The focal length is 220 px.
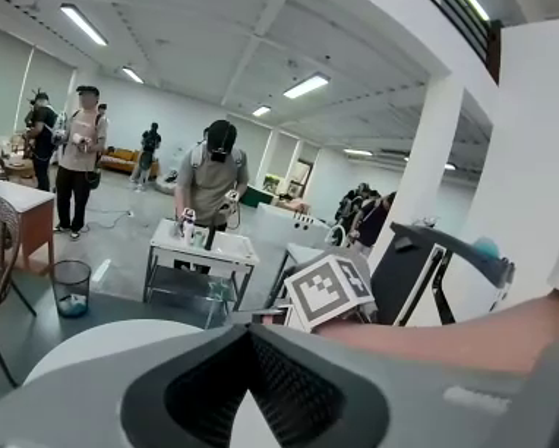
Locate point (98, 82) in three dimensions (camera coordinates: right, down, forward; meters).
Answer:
(-4.250, -3.427, 3.617)

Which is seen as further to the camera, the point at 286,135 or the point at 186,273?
the point at 286,135

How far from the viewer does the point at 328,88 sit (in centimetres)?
324.0

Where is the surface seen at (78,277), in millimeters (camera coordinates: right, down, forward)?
(-1152, 331, 951)

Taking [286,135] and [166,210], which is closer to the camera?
[166,210]

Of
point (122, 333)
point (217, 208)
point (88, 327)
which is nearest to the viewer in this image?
point (122, 333)

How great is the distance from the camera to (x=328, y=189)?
5.176m

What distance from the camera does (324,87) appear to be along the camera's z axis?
3.241 m

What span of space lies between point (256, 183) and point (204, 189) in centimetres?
352.7

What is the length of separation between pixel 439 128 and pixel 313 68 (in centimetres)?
195.8

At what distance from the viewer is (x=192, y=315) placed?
1402 millimetres

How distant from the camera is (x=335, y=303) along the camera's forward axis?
23.3 cm

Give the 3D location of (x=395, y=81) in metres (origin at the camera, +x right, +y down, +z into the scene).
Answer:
(1.498, -1.740, 2.324)

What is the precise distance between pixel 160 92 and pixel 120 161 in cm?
208.2

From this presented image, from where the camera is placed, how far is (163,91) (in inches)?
165.49

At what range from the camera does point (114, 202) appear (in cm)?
319.7

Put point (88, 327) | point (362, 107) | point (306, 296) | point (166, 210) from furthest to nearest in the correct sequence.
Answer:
point (166, 210), point (362, 107), point (88, 327), point (306, 296)

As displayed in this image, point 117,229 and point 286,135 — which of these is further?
point 286,135

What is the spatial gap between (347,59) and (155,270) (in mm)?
2987

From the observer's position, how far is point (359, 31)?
1645mm

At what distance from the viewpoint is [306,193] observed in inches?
201.34

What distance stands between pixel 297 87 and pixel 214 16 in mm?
1416

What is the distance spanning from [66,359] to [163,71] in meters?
5.712
